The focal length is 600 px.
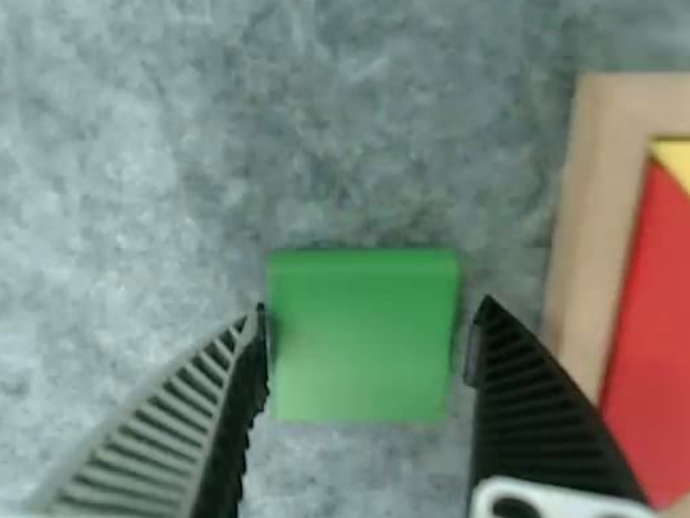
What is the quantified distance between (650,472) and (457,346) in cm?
5.2

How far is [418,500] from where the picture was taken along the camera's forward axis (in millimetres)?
149

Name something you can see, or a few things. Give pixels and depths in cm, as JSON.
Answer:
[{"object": "green square", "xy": [361, 334], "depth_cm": 11.8}]

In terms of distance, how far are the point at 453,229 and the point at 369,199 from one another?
0.71 inches

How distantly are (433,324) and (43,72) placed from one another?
0.09 meters

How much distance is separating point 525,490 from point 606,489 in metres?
0.01

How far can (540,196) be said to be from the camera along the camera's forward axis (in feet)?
0.39

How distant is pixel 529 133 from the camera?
0.371 ft

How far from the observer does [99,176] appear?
111mm

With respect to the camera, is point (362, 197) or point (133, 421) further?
point (362, 197)

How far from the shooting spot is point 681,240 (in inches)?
4.45

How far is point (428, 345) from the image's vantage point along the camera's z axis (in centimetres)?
11.9

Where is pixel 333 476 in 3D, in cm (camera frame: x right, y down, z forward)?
(-0.3, 5.2, 14.4)

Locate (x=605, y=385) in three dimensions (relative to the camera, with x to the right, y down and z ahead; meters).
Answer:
(0.054, 0.026, 0.127)

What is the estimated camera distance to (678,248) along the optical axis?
11.4cm

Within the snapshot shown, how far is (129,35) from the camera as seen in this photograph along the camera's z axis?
0.336 feet

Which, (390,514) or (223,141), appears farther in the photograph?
(390,514)

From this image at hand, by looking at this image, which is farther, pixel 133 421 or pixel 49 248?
pixel 49 248
